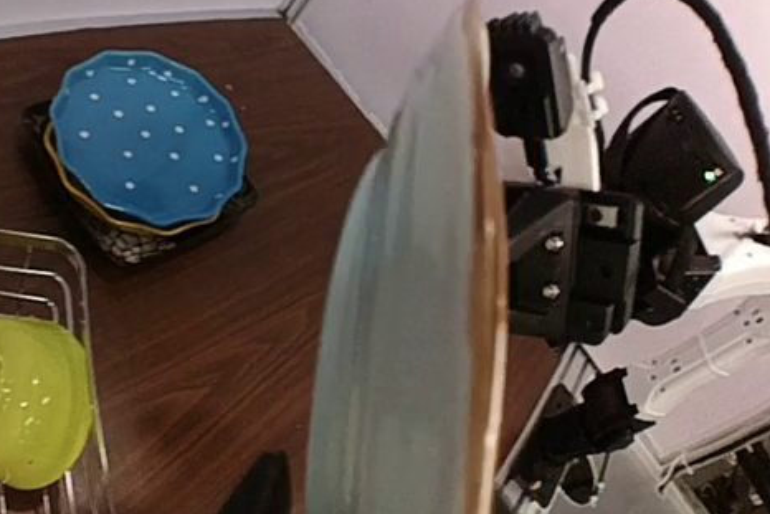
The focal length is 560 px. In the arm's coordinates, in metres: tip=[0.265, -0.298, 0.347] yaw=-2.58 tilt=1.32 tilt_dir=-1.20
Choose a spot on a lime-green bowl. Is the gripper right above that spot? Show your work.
Lime-green bowl: pixel (27, 380)
Going straight down, the gripper lands: below the picture
Error right in the picture ≈ -0.068 m
Error up in the picture ≈ 0.084 m
Picture right, in the arm's axes = (cos(yaw), sin(yaw)) = (cos(-2.58), sin(-2.58)) = (-0.846, -0.533)
Picture up, in the arm's axes = (-sin(yaw), cos(yaw)) = (0.533, -0.846)
Move = error right · picture right + error up · picture up = -0.068 · (-0.846, -0.533) + 0.084 · (0.533, -0.846) = (0.102, -0.035) m
New position = tip + move = (0.265, -0.298) + (0.102, -0.035) = (0.367, -0.333) m
Distance to move = √(0.102² + (-0.035)²) = 0.108 m
Lined up (within 0.02 m)? 0.108 ≥ 0.02, so no
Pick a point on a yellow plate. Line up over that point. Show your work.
Yellow plate: pixel (75, 190)
Going straight down, the gripper lands: below the picture
Error right in the picture ≈ -0.094 m
Error up in the picture ≈ 0.271 m
Picture right, in the arm's axes = (cos(yaw), sin(yaw)) = (cos(-2.58), sin(-2.58)) = (-0.846, -0.533)
Picture up, in the arm's axes = (-sin(yaw), cos(yaw)) = (0.533, -0.846)
Move = error right · picture right + error up · picture up = -0.094 · (-0.846, -0.533) + 0.271 · (0.533, -0.846) = (0.224, -0.179) m
New position = tip + move = (0.265, -0.298) + (0.224, -0.179) = (0.489, -0.477) m
Distance to move = √(0.224² + (-0.179)²) = 0.287 m
Already lined up (within 0.02 m)? 0.287 ≥ 0.02, so no
